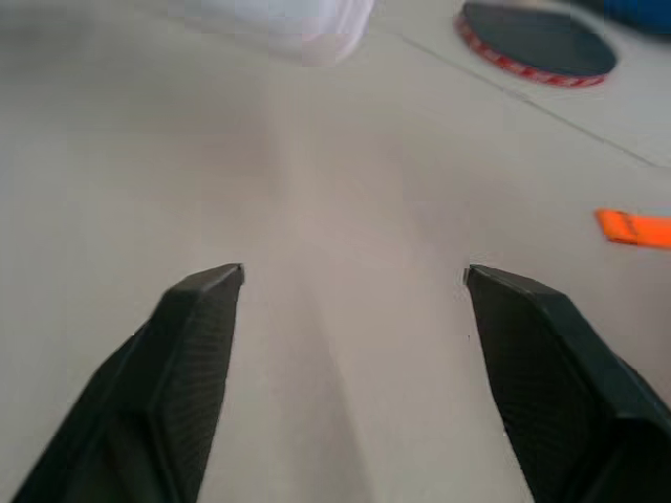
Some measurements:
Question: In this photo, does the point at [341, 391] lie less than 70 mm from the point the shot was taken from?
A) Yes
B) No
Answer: B)

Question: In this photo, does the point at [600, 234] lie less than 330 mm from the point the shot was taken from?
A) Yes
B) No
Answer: A)

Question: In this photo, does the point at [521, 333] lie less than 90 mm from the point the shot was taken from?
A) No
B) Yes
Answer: B)

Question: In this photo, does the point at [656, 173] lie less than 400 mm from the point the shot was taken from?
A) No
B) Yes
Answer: B)

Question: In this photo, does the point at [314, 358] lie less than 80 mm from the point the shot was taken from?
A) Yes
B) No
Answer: B)

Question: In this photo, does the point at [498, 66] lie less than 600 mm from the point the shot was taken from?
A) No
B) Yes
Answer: B)

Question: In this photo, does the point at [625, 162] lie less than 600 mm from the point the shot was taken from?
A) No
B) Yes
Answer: B)

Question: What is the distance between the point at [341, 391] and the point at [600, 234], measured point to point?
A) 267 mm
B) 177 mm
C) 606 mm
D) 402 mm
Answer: B)

